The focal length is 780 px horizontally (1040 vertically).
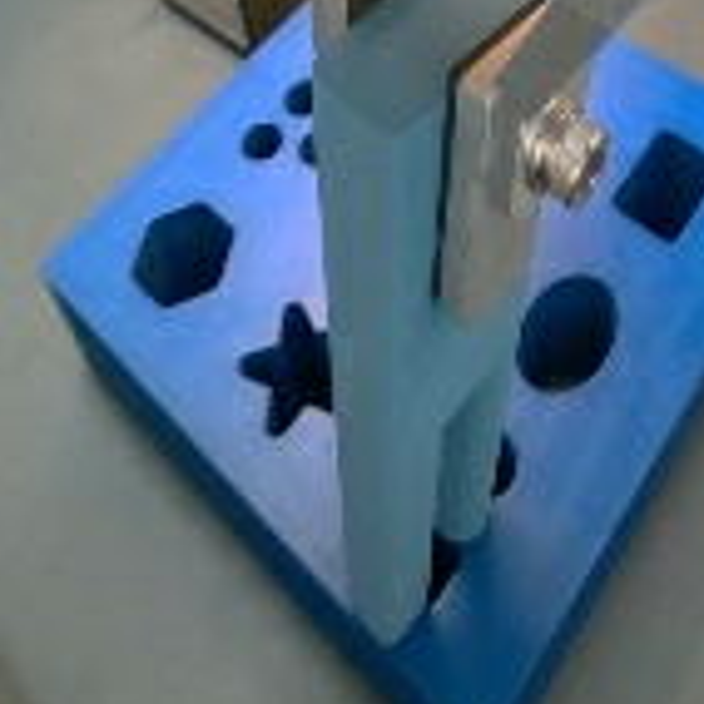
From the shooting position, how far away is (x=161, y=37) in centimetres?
46.8

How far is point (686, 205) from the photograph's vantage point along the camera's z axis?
0.332 m

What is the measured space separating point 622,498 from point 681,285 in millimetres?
73

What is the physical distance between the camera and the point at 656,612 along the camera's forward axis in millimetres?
279

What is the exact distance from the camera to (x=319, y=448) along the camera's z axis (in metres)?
0.269

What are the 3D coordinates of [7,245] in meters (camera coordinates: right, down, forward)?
(-0.176, -0.041, 0.403)

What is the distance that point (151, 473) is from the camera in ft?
1.086

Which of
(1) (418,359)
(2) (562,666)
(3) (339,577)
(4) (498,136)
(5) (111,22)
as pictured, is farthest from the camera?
(5) (111,22)

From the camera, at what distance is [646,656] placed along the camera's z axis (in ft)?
0.894

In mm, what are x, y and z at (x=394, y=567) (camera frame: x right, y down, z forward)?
(11, 42, 199)

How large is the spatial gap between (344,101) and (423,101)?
12 millimetres

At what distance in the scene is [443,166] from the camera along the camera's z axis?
12.4 cm

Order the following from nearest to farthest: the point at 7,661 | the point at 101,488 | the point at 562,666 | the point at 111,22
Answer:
the point at 562,666 < the point at 7,661 < the point at 101,488 < the point at 111,22

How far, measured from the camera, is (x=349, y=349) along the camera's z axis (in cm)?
15.4

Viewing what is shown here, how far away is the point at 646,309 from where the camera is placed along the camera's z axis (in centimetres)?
28.0

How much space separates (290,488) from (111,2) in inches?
12.81

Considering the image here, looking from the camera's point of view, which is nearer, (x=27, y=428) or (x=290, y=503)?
(x=290, y=503)

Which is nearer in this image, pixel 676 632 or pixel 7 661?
pixel 676 632

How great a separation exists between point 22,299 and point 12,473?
7.6cm

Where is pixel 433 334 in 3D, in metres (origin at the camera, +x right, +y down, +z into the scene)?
(0.016, -0.002, 0.152)

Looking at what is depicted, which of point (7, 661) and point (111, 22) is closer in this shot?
point (7, 661)

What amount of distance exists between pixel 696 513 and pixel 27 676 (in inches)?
10.30

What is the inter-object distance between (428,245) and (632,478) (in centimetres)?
14.7
